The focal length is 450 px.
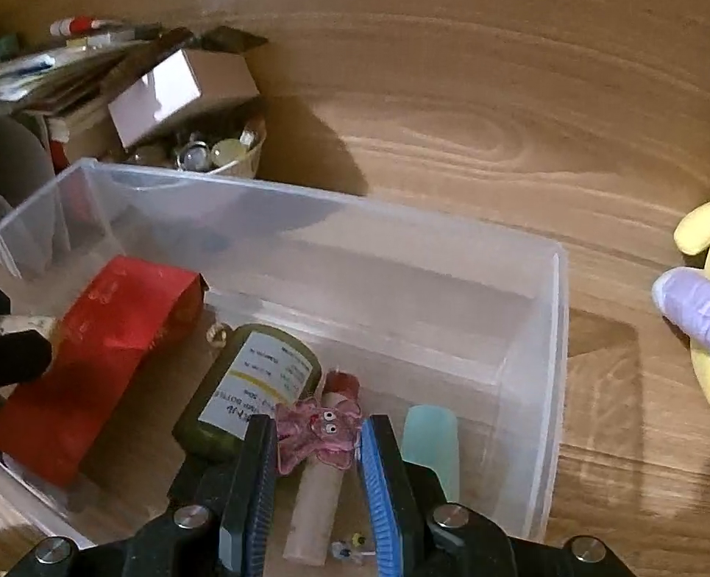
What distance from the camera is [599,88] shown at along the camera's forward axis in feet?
0.71

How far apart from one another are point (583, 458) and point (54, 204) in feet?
0.97

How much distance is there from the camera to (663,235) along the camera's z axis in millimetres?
254

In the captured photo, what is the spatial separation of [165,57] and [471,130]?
19.1 centimetres

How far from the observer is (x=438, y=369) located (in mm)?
211

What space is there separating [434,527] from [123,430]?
6.49 inches

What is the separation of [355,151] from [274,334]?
6.99 inches

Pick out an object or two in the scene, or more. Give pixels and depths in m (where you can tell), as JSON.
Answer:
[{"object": "bottle", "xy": [249, 397], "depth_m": 0.148}, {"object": "pink figure charm", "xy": [321, 430]}]

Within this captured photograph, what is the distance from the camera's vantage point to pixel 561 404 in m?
0.11

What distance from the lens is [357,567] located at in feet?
0.47

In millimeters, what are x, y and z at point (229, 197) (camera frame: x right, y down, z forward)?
(-57, -42, 201)

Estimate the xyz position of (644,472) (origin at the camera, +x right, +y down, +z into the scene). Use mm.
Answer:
(136, 80, 166)

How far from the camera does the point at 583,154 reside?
0.25m

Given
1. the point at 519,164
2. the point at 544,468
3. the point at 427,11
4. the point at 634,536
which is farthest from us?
the point at 519,164

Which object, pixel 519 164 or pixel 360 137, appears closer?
pixel 519 164

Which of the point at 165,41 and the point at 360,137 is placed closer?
the point at 165,41

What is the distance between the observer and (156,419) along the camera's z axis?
0.19 meters

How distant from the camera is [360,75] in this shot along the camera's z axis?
10.49 inches
